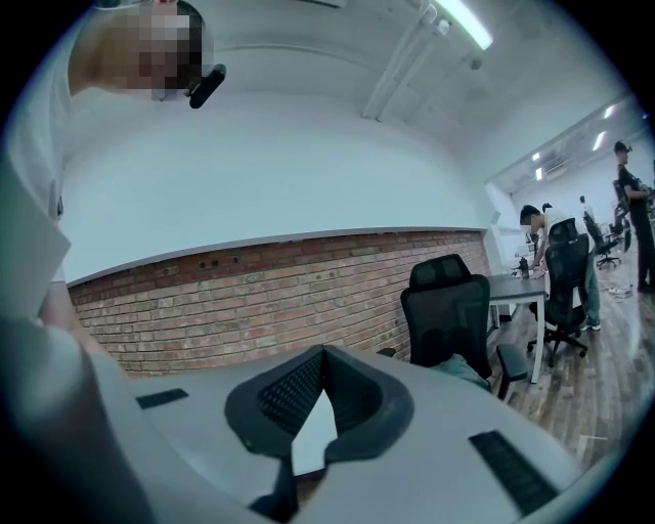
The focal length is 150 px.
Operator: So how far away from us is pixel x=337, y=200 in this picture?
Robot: Around 86.3 cm
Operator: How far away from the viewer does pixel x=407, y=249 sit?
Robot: Around 112.1 cm
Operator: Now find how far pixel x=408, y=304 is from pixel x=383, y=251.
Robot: Around 39.5 cm
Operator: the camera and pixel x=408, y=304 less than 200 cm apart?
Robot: Yep
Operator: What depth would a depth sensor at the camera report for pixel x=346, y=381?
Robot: Around 7.6 cm
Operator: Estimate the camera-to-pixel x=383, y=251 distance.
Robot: Around 104.6 cm
